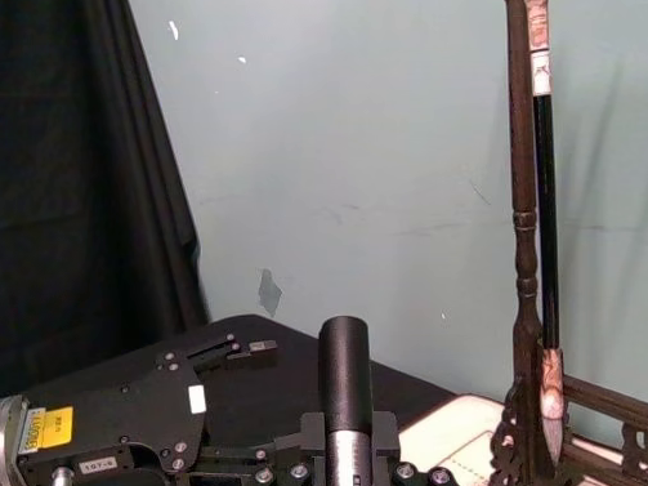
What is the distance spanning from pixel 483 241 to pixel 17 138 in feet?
2.39

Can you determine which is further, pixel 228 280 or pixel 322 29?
pixel 228 280

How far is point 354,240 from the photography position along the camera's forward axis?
582mm

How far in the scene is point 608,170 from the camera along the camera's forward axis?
345mm

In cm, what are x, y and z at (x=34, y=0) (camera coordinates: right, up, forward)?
(-45.2, 37.7, 80.4)

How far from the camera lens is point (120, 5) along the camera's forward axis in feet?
2.82

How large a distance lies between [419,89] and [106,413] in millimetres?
362

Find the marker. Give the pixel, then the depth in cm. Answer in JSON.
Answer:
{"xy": [344, 402], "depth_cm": 15.8}

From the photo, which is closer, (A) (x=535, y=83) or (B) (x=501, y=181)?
(A) (x=535, y=83)

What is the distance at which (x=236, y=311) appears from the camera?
886 millimetres

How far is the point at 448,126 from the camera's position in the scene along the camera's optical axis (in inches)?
17.55

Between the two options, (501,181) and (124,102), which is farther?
(124,102)

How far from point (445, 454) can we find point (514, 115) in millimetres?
273

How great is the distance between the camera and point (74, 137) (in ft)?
2.80

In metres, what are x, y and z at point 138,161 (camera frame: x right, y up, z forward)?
(-0.316, 0.138, 0.871)

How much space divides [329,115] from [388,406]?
0.31m

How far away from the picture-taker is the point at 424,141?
0.47m

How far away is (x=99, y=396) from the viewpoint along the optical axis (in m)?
0.28
